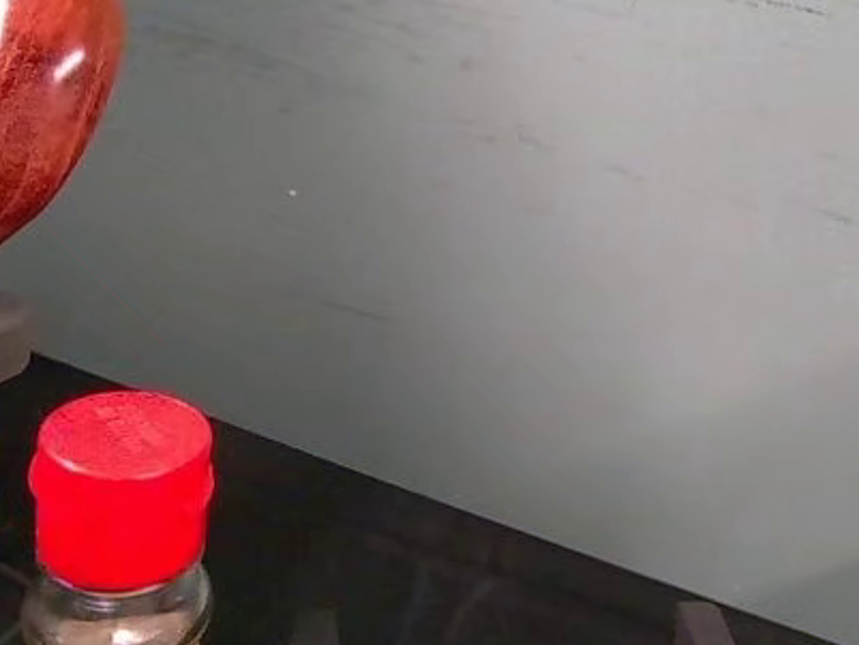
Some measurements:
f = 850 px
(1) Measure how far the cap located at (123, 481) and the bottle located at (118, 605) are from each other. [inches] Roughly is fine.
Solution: 1 in
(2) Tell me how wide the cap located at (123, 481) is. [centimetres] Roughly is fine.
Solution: 3 cm
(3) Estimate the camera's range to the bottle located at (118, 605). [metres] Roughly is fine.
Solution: 0.15 m
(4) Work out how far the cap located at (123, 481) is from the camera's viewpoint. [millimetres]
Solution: 135 mm
